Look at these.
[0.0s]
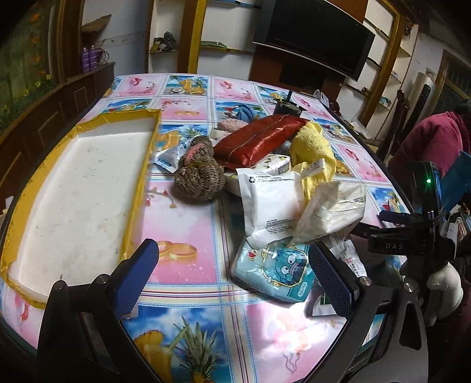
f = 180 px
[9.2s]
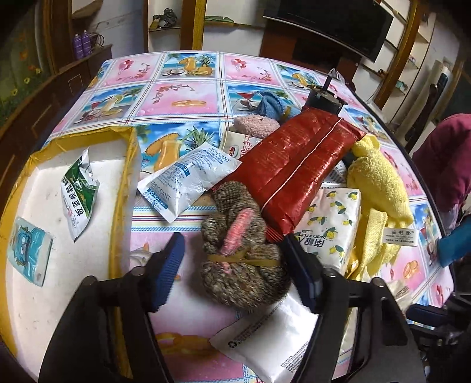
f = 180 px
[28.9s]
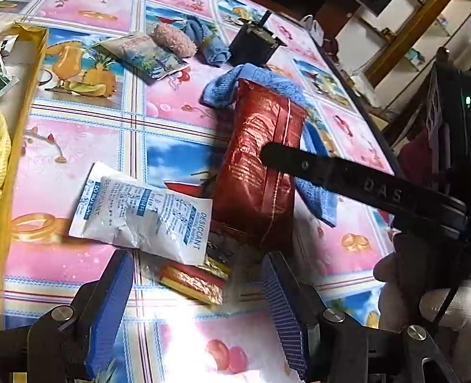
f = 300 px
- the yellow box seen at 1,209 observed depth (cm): 9.9
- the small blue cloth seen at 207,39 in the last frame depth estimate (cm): 33.0
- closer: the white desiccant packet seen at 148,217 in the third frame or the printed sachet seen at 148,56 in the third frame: white desiccant packet
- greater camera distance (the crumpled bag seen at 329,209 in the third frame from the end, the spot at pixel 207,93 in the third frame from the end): spot at pixel 207,93 in the third frame from the end
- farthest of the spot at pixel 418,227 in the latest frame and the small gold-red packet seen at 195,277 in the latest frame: small gold-red packet seen at 195,277 in the latest frame
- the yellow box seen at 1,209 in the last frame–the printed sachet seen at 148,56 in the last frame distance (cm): 23.1
